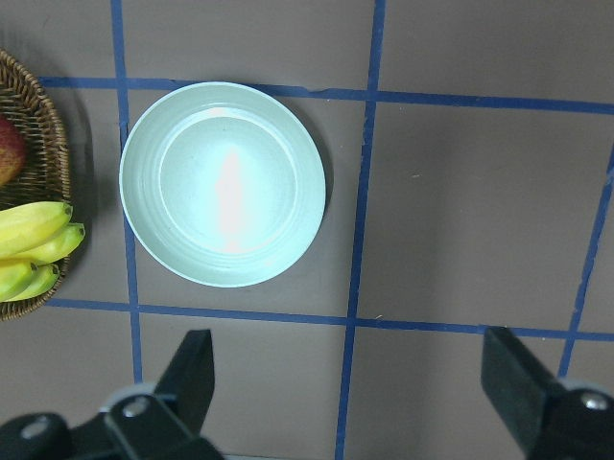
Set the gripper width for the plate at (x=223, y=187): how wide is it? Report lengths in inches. 7.7 in
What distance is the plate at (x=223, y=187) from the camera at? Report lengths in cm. 45.0 cm
